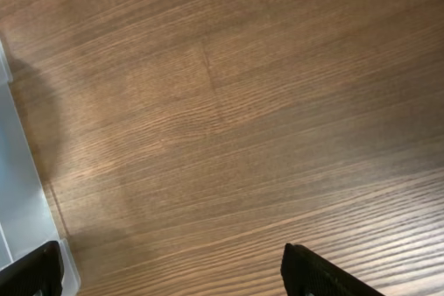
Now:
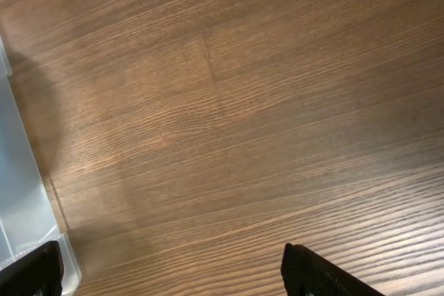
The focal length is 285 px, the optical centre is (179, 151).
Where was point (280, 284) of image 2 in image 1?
[281, 289]
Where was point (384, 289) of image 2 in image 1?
[383, 293]
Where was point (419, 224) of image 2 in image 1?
[417, 229]
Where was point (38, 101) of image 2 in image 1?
[38, 107]
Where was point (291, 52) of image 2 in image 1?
[289, 59]
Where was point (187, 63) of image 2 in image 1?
[187, 70]
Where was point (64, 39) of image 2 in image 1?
[64, 46]
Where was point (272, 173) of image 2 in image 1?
[271, 179]
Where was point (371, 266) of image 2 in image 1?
[371, 271]
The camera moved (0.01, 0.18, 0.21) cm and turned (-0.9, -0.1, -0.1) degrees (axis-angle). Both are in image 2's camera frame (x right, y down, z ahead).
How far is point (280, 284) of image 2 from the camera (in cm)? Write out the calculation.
Match in image 1: (281, 289)
Lens distortion: small
With the camera's turn undone = (281, 289) rotated by (0.9, 0.1, 0.1) degrees = (281, 284)
Disparity in x = 281 - 280 = 1 px, too small to triangulate
Depth ≈ 32.4 cm
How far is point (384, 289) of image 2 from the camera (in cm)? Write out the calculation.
Match in image 1: (383, 293)
Lens distortion: small
With the camera's turn undone = (383, 293) rotated by (0.9, 0.1, 0.1) degrees = (382, 288)
Disparity in x = 382 - 384 = -2 px, too small to triangulate
Depth ≈ 31.1 cm
